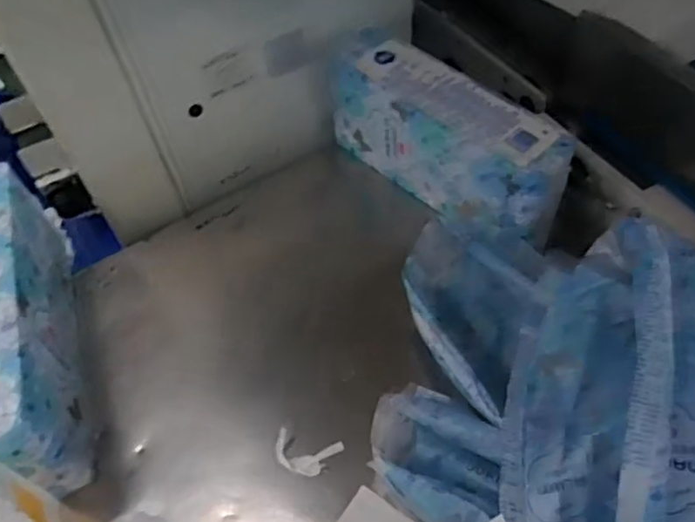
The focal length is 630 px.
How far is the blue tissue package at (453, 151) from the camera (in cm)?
80.9
